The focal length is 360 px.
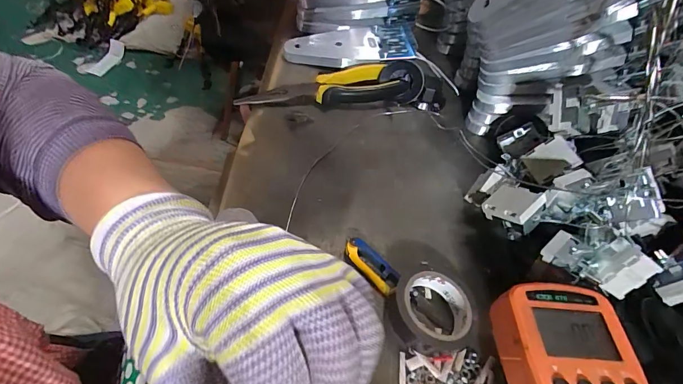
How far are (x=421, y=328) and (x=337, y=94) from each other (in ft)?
0.869

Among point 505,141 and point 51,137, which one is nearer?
point 51,137

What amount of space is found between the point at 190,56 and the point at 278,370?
172.8 cm

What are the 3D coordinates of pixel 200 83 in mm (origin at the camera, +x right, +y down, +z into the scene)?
(-587, -451, 1479)

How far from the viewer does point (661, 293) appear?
294 mm

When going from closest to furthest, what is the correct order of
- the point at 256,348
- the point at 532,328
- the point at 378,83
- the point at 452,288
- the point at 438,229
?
the point at 256,348 → the point at 532,328 → the point at 452,288 → the point at 438,229 → the point at 378,83

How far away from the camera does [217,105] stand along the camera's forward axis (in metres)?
1.446

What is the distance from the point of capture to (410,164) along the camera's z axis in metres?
0.378

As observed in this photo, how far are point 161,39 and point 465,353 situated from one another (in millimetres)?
1786

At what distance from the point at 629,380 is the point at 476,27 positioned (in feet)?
0.962

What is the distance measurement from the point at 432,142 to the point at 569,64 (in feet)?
0.462

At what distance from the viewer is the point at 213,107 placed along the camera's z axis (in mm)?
1452

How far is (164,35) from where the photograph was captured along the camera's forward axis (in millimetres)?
1603

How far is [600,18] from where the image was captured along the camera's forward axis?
31.5cm

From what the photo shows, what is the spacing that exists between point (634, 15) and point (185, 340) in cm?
39.8

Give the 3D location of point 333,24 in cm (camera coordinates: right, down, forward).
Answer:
(-1.2, -22.2, 48.4)

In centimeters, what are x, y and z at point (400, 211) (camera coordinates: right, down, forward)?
(5.4, 1.9, 34.2)

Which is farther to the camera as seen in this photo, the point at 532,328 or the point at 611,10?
the point at 611,10

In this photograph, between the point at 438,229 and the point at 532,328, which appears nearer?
the point at 532,328

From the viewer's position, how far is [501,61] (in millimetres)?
364

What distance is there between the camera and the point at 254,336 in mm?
111

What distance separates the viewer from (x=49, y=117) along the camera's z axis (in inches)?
8.88

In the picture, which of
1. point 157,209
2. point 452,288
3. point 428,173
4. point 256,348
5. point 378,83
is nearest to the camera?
point 256,348
